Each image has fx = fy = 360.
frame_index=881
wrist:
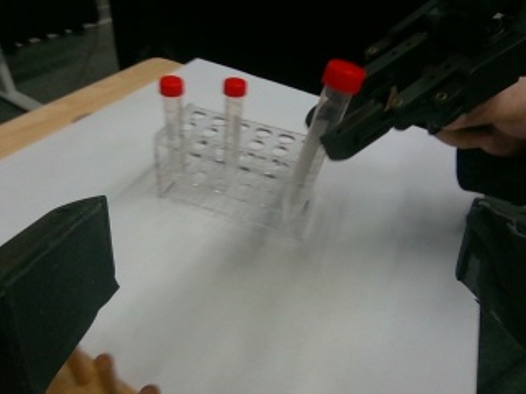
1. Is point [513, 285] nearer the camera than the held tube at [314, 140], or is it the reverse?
Point [513, 285].
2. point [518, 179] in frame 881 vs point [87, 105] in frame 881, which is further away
Point [87, 105] in frame 881.
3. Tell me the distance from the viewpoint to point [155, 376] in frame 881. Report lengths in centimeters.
24.2 centimeters.
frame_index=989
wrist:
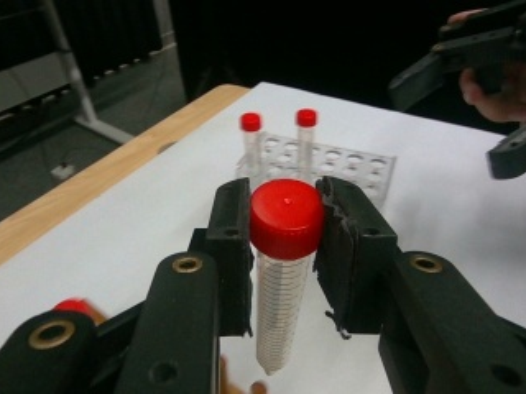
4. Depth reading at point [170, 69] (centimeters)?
238.0 centimeters.
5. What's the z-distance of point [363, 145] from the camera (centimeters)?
52.8 centimeters.
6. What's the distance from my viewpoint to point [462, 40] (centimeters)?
25.4 centimeters.
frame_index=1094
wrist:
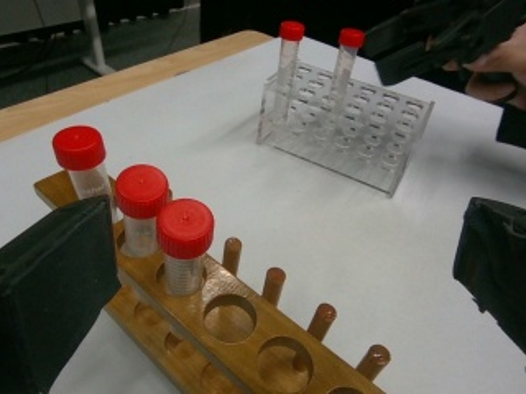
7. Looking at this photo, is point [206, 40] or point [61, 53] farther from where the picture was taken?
Point [61, 53].
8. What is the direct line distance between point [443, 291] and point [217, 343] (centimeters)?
21.0 centimeters.
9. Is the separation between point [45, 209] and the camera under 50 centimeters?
Yes.
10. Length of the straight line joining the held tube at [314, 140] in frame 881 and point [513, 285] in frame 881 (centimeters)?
16.2 centimeters.
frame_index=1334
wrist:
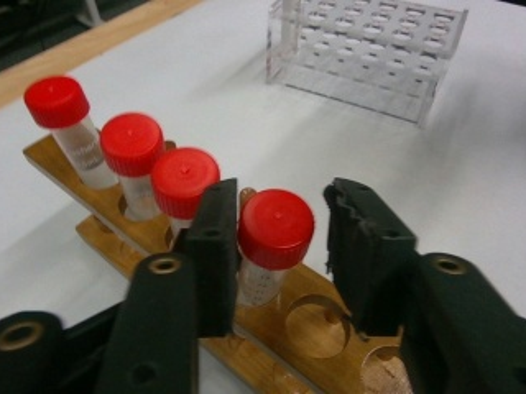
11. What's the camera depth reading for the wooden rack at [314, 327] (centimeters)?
19.3 centimeters.
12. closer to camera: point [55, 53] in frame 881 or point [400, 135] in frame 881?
Point [400, 135] in frame 881.
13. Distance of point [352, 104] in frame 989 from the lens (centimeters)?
62.3 centimeters.
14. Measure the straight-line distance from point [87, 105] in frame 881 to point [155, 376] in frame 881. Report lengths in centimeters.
43.3 centimeters.
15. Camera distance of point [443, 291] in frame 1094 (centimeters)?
28.1 centimeters.
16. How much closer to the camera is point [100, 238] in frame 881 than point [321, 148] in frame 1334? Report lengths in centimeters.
22.4 centimeters.
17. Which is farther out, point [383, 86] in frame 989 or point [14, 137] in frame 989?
Point [14, 137] in frame 989.
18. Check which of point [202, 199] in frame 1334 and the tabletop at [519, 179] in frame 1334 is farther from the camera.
The tabletop at [519, 179] in frame 1334.
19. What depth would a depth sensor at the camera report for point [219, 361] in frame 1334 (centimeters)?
19.0 centimeters.
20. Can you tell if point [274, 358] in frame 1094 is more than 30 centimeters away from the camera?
No.
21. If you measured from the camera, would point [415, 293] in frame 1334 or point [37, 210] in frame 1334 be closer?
Point [415, 293] in frame 1334.
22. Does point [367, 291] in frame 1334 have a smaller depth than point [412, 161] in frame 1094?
Yes.
